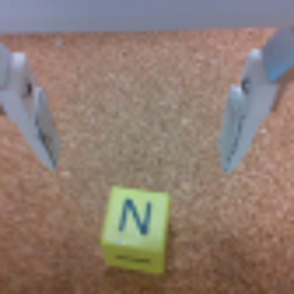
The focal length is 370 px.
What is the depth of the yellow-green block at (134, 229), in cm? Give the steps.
Real span ≈ 3.2 cm
Endpoints: (107, 225), (166, 234)
Span in pixels = √((166 - 107)² + (234 - 225)²) = 60 px
Depth = focal length · real span / span in pixels = 370 · 3.2 / 60 = 19.7 cm
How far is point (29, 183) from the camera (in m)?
0.254
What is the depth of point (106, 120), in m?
0.287
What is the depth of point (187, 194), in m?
0.248
